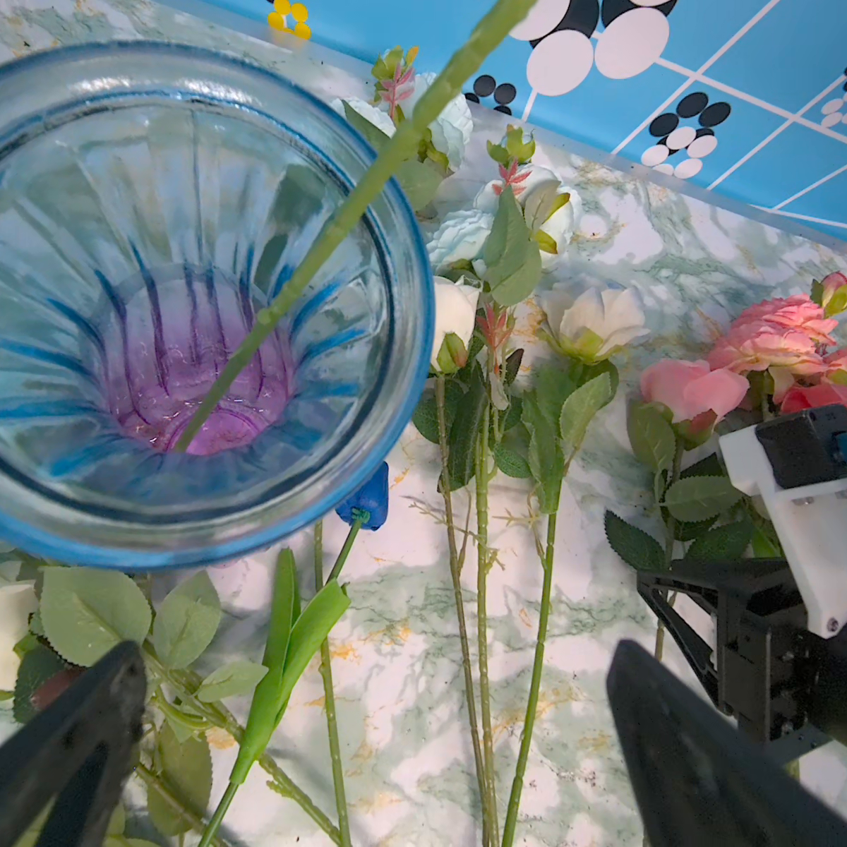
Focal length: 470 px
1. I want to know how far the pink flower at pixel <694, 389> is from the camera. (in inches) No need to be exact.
I'd estimate 13 in.
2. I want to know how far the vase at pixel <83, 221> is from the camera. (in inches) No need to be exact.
I'd estimate 4 in.
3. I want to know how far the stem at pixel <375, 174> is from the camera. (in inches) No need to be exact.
I'd estimate 4 in.
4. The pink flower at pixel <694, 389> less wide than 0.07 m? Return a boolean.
True
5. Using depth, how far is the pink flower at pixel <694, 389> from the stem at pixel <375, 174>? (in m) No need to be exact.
0.34 m
